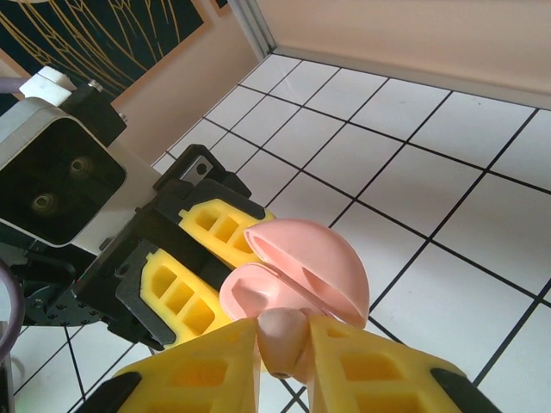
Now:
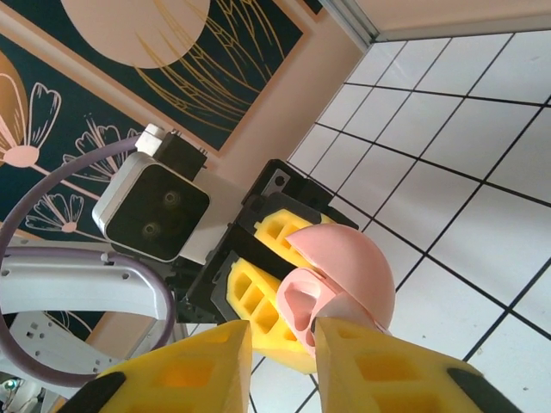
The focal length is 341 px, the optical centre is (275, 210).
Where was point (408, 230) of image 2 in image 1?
hidden
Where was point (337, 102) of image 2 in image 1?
[229, 102]
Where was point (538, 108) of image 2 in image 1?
[401, 144]
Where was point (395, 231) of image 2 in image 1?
hidden
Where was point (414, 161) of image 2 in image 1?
[297, 171]
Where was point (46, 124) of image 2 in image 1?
out of view
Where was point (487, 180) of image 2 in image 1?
[359, 198]
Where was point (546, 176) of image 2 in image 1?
[403, 201]
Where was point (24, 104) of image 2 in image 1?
out of view
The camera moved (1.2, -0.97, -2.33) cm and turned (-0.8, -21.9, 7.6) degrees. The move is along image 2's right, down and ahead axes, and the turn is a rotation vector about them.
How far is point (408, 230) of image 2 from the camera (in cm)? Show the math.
In image 1: hidden, so can't triangulate
Depth ≈ 41.2 cm
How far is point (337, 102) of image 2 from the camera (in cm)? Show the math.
In image 1: (229, 102)
Lens distortion: small
Corrected for the turn = (229, 102) rotated by (0.8, 21.9, -7.6) degrees = (346, 93)
Shift in x = 346 - 337 = 9 px, too small to triangulate
Depth ≈ 68.5 cm
